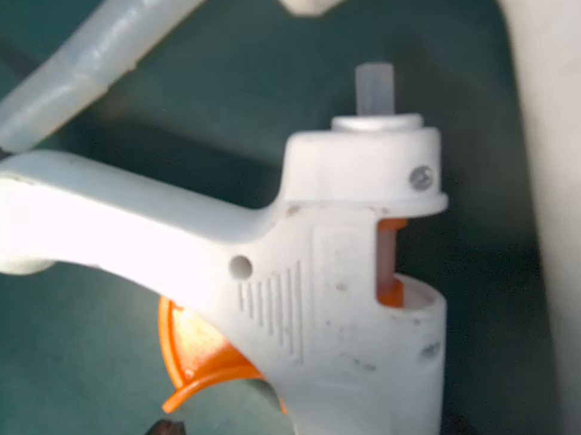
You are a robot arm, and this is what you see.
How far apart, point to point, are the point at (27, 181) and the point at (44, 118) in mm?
17 mm
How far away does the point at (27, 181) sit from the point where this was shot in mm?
85 mm
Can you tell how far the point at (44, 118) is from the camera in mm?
94 mm
